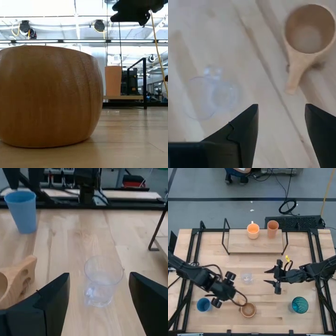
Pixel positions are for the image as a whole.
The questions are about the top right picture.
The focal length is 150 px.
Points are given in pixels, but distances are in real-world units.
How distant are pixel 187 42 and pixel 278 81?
9.12 inches

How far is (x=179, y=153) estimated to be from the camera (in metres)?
0.04

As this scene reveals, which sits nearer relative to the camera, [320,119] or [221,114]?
[320,119]

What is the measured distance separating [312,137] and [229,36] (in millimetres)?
297

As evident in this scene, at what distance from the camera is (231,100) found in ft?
1.08

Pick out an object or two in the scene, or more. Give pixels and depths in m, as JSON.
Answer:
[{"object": "mug", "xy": [309, 38], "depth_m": 0.286}]

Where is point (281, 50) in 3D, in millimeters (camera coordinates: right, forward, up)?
(61, 303, 68)

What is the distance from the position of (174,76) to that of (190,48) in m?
0.08

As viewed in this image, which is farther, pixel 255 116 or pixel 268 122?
pixel 268 122

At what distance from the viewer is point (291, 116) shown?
11.44 inches

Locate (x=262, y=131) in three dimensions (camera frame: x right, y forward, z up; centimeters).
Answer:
(2.2, 30.6, -9.7)

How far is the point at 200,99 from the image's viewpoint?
1.151 feet

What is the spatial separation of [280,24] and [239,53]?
4.15 inches

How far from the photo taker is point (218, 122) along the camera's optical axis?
0.34 meters

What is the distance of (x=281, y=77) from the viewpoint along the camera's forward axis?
0.30 metres

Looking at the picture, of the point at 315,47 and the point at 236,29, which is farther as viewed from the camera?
the point at 236,29

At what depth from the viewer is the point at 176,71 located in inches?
14.69

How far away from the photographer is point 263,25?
0.32 meters
